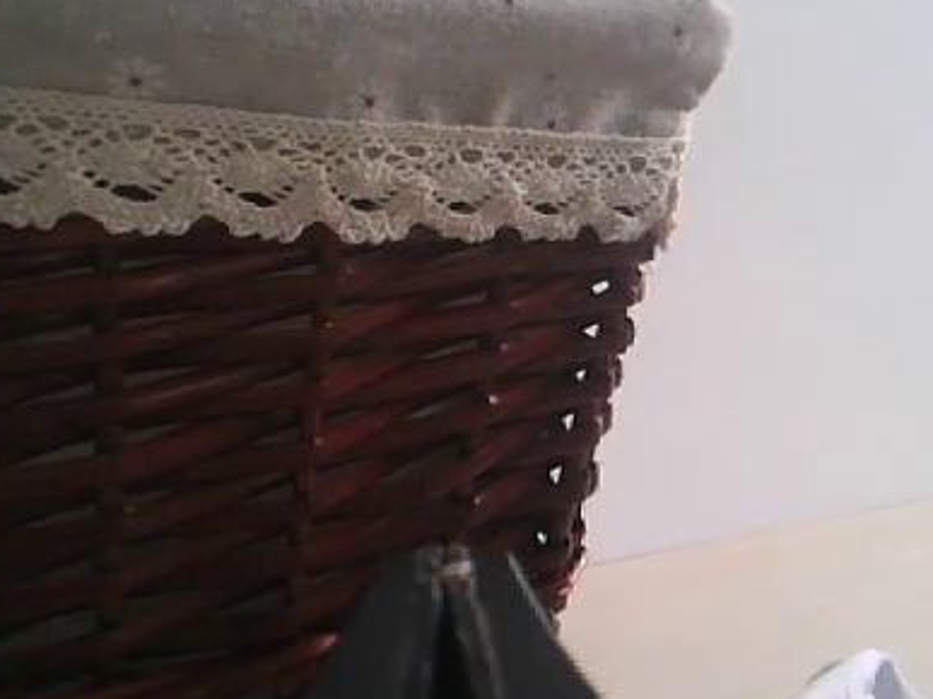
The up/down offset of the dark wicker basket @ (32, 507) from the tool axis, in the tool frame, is 4.4 centimeters down.
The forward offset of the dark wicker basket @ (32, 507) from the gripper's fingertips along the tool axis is 10.6 centimeters.
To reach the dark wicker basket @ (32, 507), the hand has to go left.
